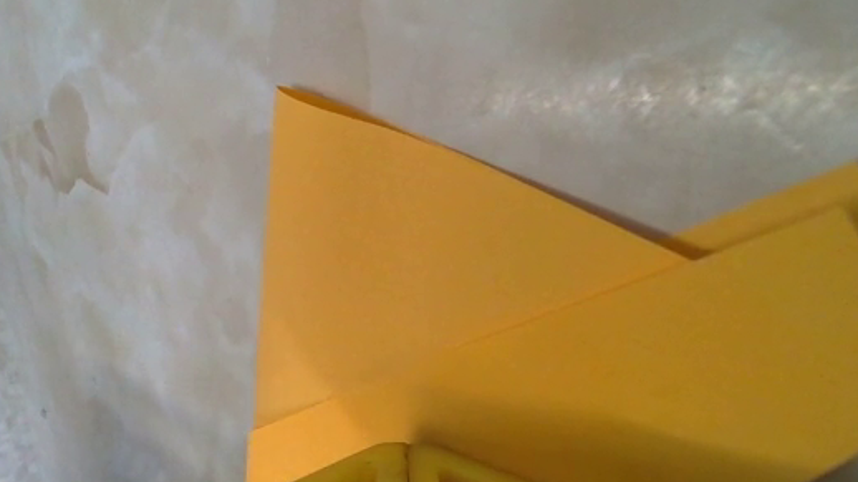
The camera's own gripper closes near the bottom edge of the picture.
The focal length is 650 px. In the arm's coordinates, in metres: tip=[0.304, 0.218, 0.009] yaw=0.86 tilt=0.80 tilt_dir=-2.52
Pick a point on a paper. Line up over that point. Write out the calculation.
Paper: pixel (535, 325)
Going straight down, the gripper lands at: (414, 473)
Offset right in the picture ≈ 0.020 m
Offset up in the picture ≈ 0.029 m
Picture right, in the arm's axes = (cos(yaw), sin(yaw)) = (cos(0.86), sin(0.86)) = (0.652, 0.758)
Picture up, in the arm's axes = (-sin(yaw), cos(yaw)) = (-0.758, 0.652)
Move = offset right · picture right + offset up · picture up = 0.020 · (0.652, 0.758) + 0.029 · (-0.758, 0.652) = (-0.009, 0.034) m
New position = tip + move = (0.304, 0.218) + (-0.009, 0.034) = (0.295, 0.252) m
Length of the move = √((-0.009)² + 0.034²) = 0.035 m
Already lined up (within 0.02 m)? 0.035 ≥ 0.02, so no
